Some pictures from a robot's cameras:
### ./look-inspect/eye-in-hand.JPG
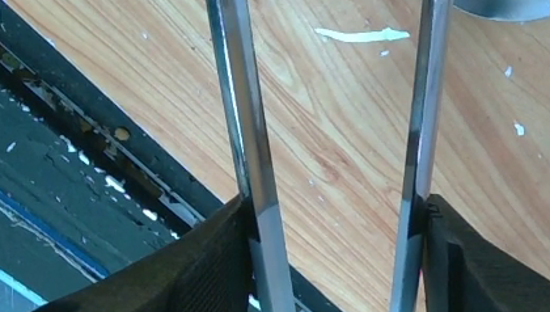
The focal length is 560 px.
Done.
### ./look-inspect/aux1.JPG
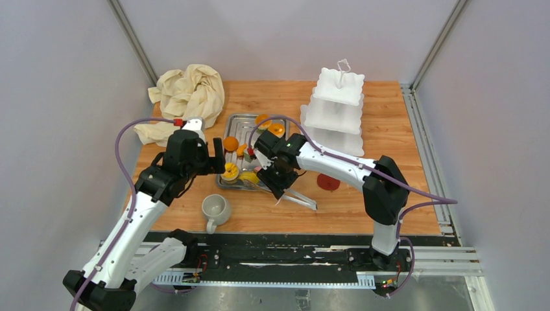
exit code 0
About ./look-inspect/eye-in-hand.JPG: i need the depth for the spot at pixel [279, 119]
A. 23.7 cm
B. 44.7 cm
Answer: A
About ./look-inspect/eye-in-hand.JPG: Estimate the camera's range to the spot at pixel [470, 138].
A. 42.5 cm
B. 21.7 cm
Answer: B
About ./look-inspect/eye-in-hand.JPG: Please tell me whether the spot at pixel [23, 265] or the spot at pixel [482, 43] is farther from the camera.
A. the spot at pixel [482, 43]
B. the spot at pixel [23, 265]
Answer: B
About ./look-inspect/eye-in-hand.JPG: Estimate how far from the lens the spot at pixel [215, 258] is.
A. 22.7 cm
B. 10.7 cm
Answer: B
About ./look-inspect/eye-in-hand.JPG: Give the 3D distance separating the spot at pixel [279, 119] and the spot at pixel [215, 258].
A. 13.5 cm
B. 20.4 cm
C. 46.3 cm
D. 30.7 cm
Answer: A
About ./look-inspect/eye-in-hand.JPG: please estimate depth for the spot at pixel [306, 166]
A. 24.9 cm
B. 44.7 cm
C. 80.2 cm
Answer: A
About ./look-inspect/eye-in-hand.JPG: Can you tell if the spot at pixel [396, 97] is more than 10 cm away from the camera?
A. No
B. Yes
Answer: B
